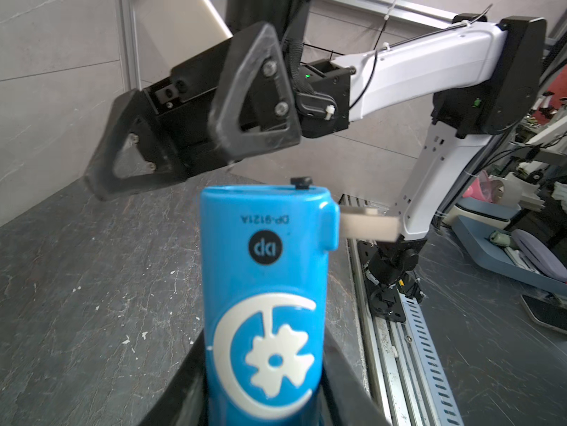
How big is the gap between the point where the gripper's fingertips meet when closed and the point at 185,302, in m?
0.368

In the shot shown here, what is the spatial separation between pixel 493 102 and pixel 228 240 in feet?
1.267

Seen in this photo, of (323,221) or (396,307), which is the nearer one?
(323,221)

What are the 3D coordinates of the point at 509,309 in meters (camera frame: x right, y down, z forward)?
(0.526, 0.211, 0.613)

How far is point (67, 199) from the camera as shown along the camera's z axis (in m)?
0.502

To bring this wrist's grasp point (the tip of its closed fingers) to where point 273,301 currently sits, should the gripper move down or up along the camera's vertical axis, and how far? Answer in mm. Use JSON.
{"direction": "up", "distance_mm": 26}

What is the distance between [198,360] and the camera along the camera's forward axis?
0.077 metres

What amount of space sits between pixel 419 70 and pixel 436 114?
0.122 m

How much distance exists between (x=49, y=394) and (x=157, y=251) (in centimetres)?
23.6

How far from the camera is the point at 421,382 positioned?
427mm

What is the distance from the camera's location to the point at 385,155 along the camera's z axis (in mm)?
754

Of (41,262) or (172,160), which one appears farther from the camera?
(41,262)

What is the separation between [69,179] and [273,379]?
722mm

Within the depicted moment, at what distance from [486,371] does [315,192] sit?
61.1cm

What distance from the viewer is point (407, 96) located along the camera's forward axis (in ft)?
0.939

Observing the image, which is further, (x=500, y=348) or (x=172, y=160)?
(x=500, y=348)

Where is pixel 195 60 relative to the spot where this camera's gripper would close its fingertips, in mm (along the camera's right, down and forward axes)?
(-45, -132, 38)

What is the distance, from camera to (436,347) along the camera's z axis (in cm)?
48.5

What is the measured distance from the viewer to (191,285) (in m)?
0.437

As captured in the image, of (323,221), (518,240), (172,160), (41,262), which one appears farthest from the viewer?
(518,240)

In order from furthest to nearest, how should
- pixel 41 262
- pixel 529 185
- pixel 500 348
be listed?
pixel 529 185 → pixel 500 348 → pixel 41 262

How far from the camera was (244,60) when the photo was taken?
115 mm

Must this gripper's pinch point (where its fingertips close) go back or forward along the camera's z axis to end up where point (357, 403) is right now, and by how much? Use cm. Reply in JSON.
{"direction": "back", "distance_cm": 3.3}

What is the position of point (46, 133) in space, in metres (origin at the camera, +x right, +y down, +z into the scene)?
(-0.509, -0.159, 0.463)

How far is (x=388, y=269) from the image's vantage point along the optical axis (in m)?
0.518

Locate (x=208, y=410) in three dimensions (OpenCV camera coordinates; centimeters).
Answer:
(-2.2, 5.4, 7.0)

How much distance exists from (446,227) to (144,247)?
896 mm
